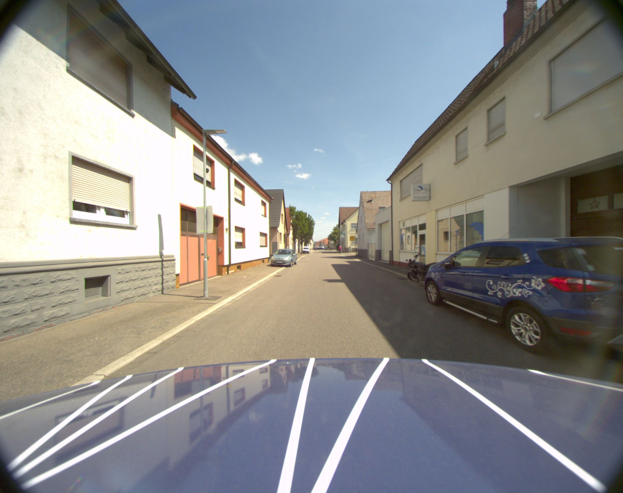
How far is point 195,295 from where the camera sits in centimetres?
754

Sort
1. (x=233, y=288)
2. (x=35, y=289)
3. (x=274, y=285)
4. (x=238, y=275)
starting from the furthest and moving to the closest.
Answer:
1. (x=238, y=275)
2. (x=274, y=285)
3. (x=233, y=288)
4. (x=35, y=289)

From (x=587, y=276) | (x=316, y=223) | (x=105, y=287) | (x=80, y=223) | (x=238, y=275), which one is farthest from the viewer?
(x=316, y=223)

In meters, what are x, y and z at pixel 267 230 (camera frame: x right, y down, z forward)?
(-4.28, -1.73, 20.66)

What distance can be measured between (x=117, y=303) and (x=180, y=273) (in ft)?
9.81

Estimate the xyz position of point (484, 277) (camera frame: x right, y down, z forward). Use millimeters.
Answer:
(3102, 506, 3940)

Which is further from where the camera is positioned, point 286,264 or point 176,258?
point 286,264

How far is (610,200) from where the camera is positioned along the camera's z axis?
588 centimetres

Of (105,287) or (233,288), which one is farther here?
(233,288)

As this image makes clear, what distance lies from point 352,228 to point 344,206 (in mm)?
16261

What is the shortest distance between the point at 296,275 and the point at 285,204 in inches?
838

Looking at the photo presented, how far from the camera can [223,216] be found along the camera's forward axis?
38.0 ft

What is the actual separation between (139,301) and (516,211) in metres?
11.7

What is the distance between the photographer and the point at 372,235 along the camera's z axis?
89.6ft

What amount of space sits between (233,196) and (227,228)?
7.74ft

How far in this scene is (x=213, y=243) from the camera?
11.1m

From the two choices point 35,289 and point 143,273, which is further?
point 143,273

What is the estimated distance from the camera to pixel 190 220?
921 cm

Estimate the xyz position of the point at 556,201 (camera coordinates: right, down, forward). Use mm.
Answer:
(7665, -1497, 6872)

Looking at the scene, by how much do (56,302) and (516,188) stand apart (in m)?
11.9

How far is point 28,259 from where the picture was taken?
3923 millimetres

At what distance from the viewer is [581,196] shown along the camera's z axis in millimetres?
6587

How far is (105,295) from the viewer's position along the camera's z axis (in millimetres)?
5231
